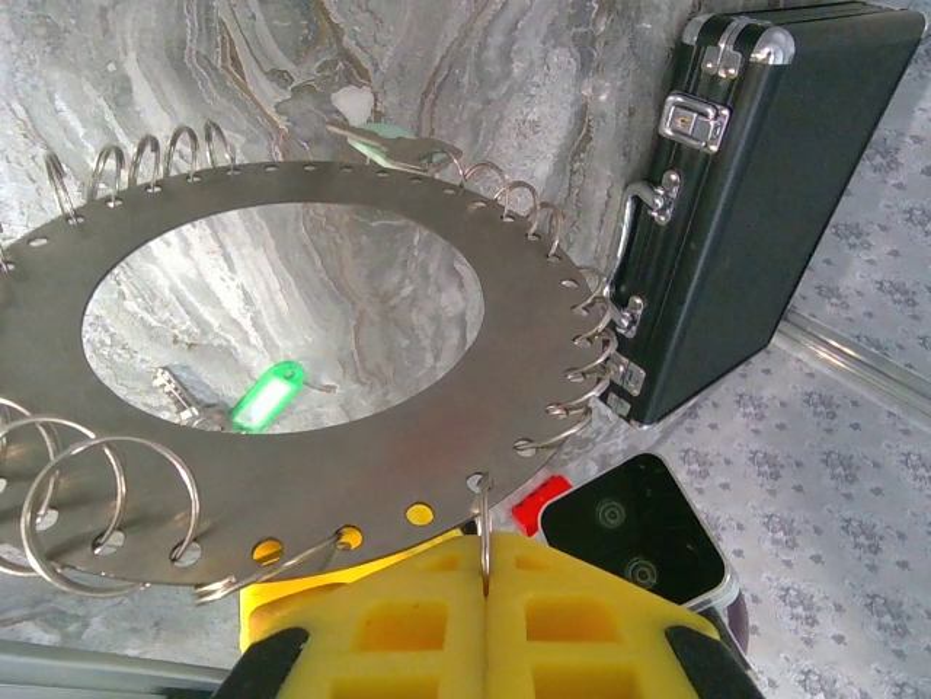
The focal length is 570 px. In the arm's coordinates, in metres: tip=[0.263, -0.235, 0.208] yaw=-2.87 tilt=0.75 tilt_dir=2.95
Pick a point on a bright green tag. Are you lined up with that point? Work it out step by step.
Bright green tag: pixel (268, 396)
Going straight down, the gripper lands at: (143, 171)
Error right in the image ~ 0.014 m
Error up in the image ~ -0.130 m
Image right, in the arm's axes = (cos(yaw), sin(yaw)) = (cos(-2.87), sin(-2.87)) = (-0.963, -0.268)
Image up, in the arm's axes = (-sin(yaw), cos(yaw)) = (0.268, -0.963)
Move = error right * image right + error up * image up = 0.014 * (-0.963, -0.268) + (-0.130) * (0.268, -0.963) = (-0.048, 0.121) m
Target = tip + move = (0.263, -0.235) + (-0.048, 0.121) = (0.215, -0.114) m
Distance to move = sqrt((-0.048)**2 + 0.121**2) = 0.130 m
Lined up (within 0.02 m)? 0.130 >= 0.02, so no
